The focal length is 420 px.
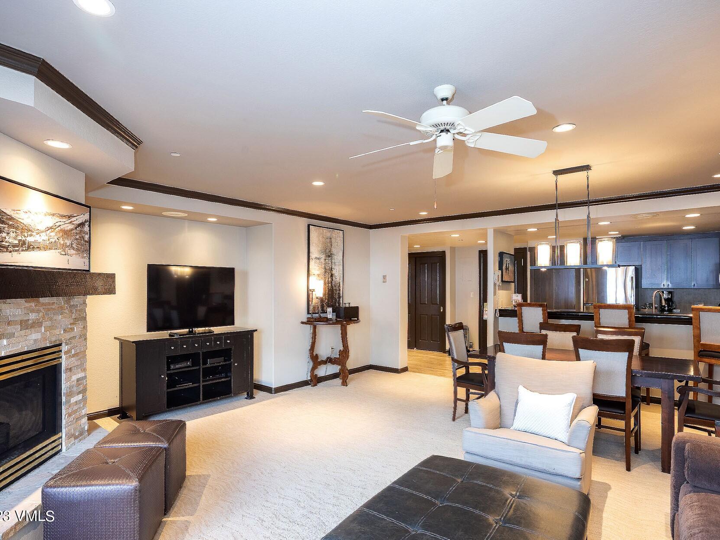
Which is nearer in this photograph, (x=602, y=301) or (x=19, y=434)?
(x=19, y=434)

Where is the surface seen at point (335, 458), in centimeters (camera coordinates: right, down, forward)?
(-21, 159, 356)

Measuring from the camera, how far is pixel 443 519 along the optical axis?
1865mm

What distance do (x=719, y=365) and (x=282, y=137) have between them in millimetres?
4976

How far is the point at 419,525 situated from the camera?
182 cm

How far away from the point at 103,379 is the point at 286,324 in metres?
2.18

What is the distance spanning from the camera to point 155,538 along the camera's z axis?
2464 millimetres

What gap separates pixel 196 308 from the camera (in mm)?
5236

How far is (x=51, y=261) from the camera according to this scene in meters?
2.75

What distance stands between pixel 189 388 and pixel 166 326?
30.8 inches

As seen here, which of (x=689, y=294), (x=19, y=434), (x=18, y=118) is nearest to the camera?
(x=18, y=118)

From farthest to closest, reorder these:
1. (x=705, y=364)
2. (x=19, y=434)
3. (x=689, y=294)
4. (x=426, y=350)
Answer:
1. (x=426, y=350)
2. (x=689, y=294)
3. (x=705, y=364)
4. (x=19, y=434)

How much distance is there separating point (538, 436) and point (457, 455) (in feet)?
3.27

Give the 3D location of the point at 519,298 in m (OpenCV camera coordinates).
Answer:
(2.33, 0.42, 6.14)

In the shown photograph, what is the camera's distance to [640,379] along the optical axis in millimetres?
3456

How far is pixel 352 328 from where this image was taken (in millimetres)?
6954

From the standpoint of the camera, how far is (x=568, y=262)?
172 inches

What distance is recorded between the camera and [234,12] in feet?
5.42

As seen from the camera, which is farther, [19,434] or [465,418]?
[465,418]

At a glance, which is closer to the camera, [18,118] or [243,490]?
[18,118]

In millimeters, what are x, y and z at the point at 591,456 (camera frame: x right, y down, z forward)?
(1578, 1275, 2849)

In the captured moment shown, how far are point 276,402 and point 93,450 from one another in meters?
2.77

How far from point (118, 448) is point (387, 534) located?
1824 mm
